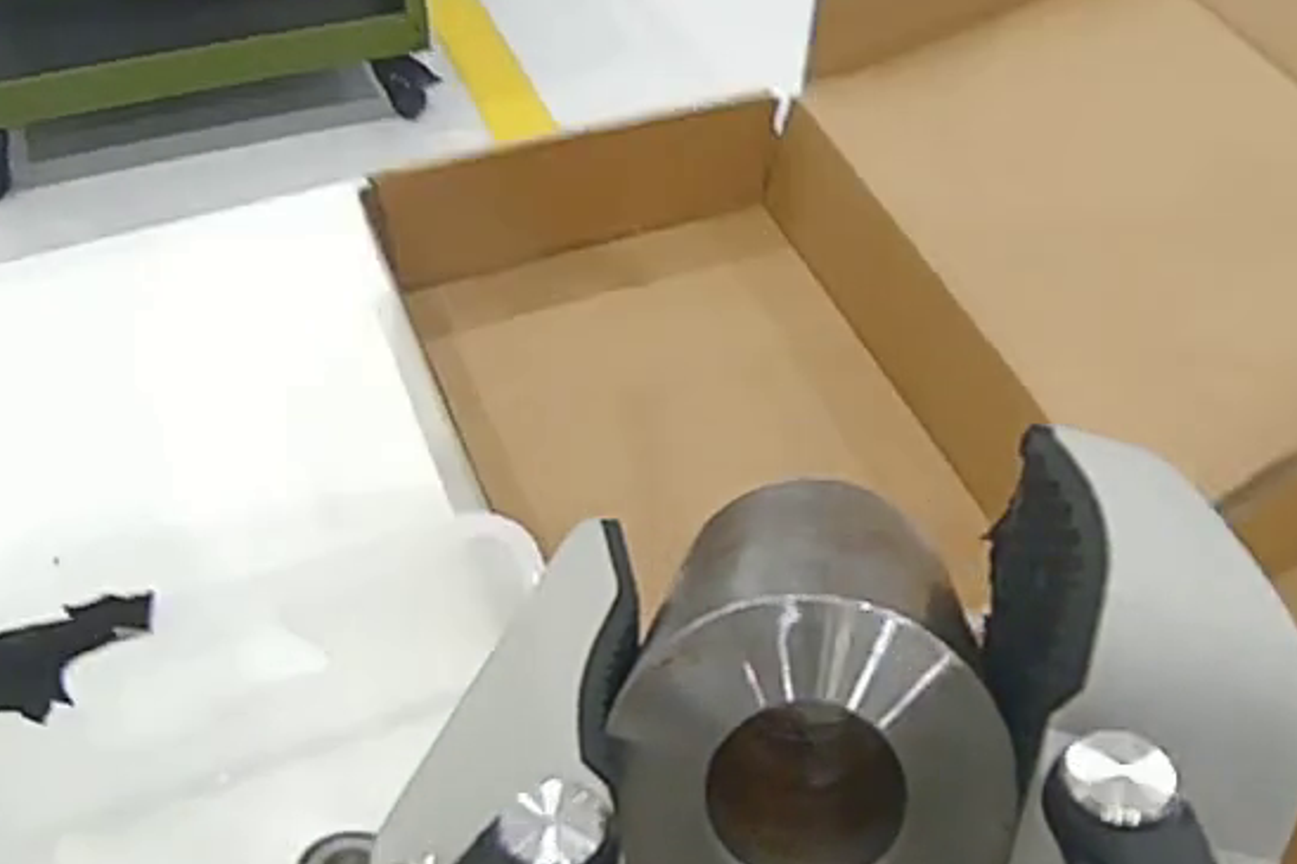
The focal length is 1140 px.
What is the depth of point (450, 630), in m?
0.40
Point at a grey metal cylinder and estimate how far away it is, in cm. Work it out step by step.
Location: (822, 765)
Endpoints: (621, 751), (995, 708)
Apparent size = √((995 - 621)² + (751 - 708)²) = 376 px
Real size ≈ 3.5 cm
Depth = focal length · real size / apparent size = 1140 · 3.5 / 376 = 10.6 cm
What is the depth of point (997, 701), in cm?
10.3
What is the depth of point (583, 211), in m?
0.56
